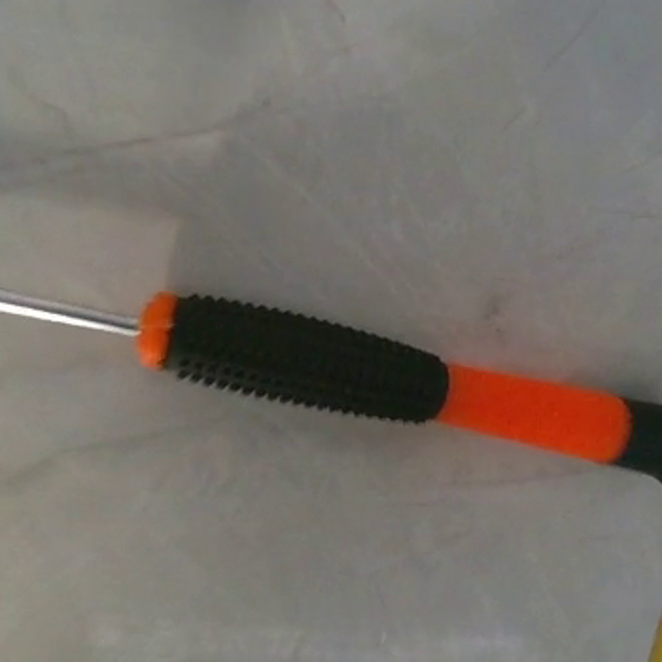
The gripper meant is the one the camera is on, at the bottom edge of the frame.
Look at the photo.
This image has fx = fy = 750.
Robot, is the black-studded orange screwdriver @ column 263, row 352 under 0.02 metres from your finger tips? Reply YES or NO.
NO.
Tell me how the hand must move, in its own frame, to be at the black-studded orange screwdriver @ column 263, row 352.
Left by 0.006 metres, up by 0.027 metres, forward by 0.030 metres.
